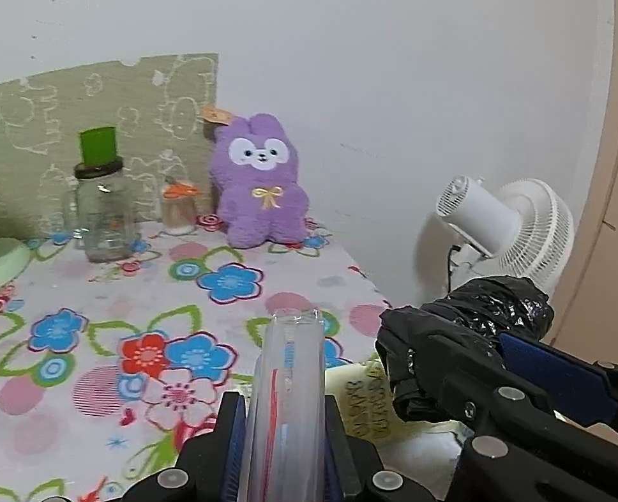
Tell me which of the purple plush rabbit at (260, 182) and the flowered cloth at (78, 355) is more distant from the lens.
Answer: purple plush rabbit
